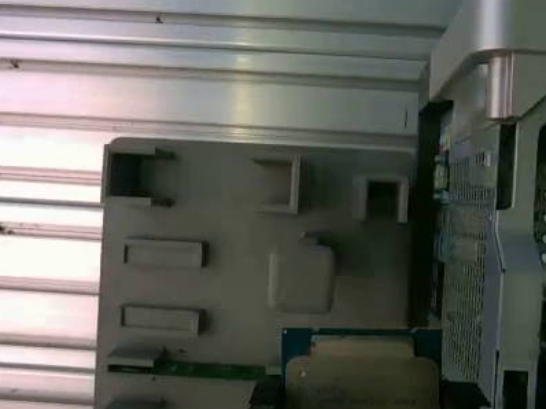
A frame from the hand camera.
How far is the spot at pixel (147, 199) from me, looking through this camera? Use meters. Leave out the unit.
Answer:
0.354
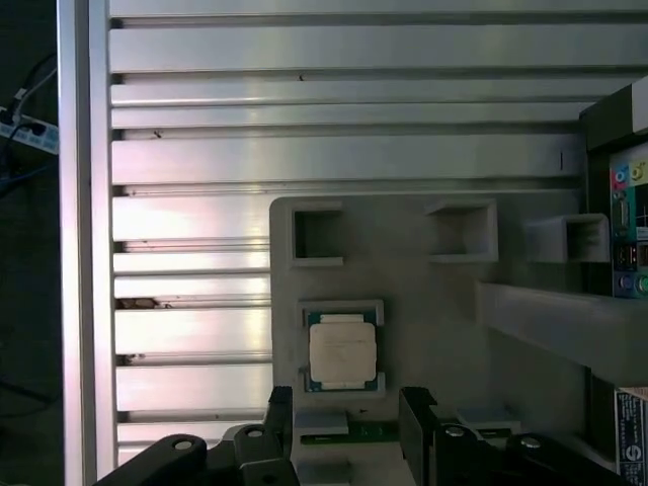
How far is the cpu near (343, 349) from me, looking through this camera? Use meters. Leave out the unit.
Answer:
0.260
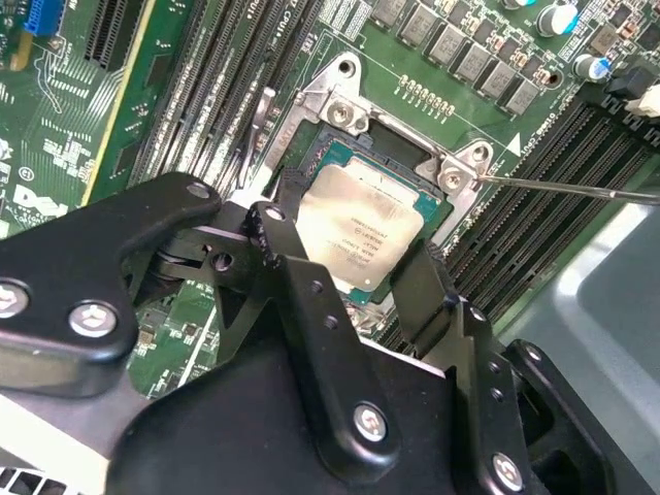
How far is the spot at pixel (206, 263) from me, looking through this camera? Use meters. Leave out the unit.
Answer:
0.104
